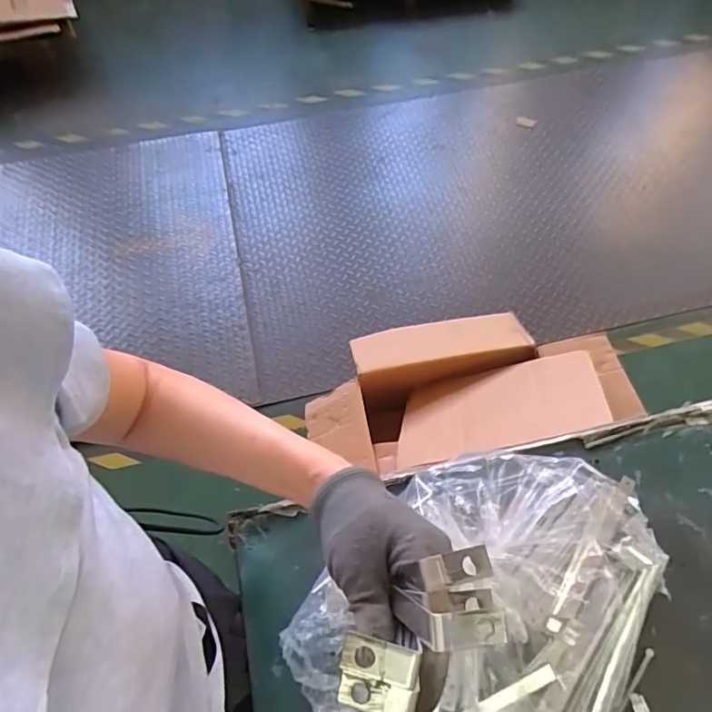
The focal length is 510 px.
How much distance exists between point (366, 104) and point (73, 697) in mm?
2385

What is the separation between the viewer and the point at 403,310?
176.0 centimetres

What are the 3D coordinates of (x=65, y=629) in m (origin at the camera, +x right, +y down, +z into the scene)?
(-0.130, 0.123, 0.231)

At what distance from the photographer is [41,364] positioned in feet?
0.82

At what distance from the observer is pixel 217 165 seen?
6.888 ft

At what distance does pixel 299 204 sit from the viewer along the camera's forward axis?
1972 mm

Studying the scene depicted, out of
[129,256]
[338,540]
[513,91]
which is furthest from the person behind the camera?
[513,91]

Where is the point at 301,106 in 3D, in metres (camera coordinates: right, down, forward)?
(-0.238, -1.096, 2.260)

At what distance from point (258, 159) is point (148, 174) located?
17.45 inches

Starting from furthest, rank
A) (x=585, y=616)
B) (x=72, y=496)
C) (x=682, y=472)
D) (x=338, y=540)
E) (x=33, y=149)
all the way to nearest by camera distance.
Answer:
1. (x=33, y=149)
2. (x=682, y=472)
3. (x=585, y=616)
4. (x=338, y=540)
5. (x=72, y=496)

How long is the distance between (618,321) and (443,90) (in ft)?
4.69

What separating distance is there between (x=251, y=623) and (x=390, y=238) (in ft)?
4.87

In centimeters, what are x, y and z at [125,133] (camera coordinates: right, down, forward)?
(-102.7, -99.0, 229.2)

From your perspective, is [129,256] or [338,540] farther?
[129,256]

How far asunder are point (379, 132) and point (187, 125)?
2.810 ft

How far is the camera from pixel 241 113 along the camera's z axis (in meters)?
2.30

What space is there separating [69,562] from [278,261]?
1.69 m

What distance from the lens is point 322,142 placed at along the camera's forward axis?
2.16 m

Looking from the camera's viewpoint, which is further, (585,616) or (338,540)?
(585,616)

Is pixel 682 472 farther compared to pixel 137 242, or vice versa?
pixel 137 242

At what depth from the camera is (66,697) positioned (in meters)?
0.23

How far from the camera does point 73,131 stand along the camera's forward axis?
224.3 cm

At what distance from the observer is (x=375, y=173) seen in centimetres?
210.1
